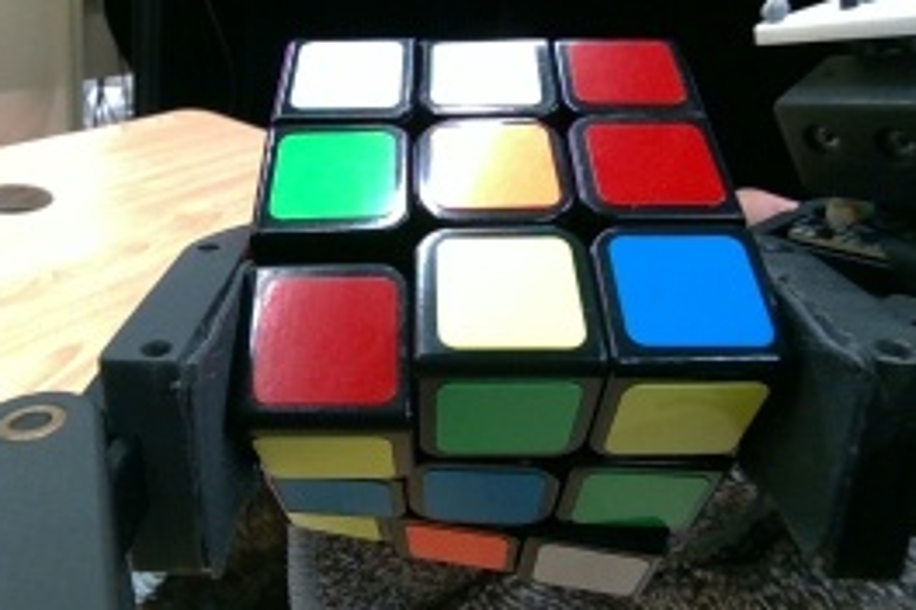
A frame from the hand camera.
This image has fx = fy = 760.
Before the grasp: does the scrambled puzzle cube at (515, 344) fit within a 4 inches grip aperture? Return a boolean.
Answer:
True
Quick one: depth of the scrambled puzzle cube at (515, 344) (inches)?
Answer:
3
